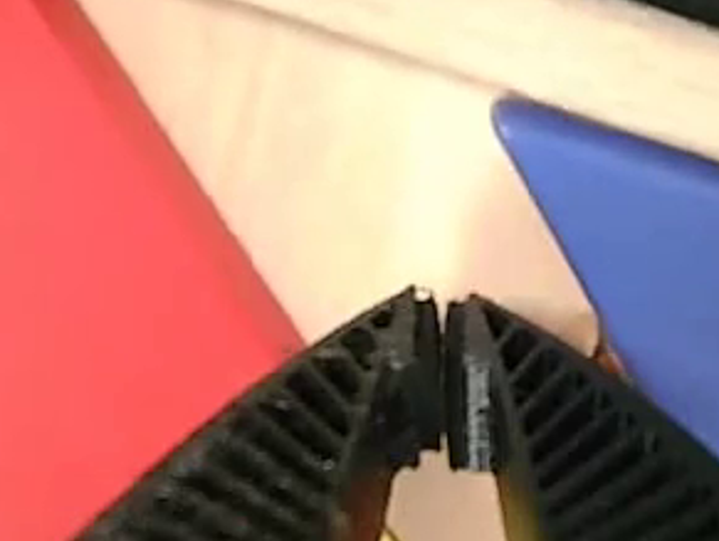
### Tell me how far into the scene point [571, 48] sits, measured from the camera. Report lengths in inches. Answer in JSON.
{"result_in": 4.4}

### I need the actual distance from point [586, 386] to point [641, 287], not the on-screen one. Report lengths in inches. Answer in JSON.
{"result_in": 0.7}

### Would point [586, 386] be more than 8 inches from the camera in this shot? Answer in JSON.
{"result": false}

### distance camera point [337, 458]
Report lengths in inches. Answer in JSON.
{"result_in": 4.2}

